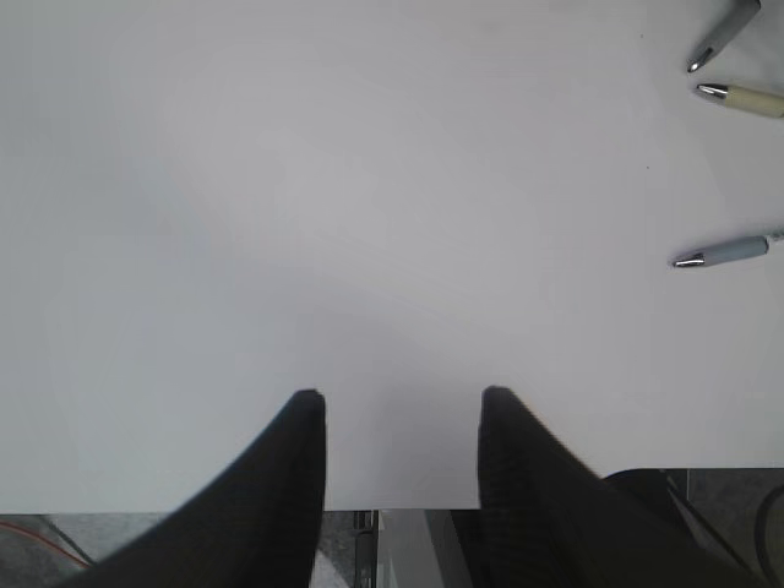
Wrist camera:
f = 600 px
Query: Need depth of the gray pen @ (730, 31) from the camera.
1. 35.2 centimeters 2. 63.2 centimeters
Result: 1
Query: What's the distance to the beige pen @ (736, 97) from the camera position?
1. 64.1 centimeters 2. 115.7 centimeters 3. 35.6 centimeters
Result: 3
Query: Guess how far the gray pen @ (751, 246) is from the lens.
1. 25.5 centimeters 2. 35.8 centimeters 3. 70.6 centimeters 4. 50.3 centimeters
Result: 2
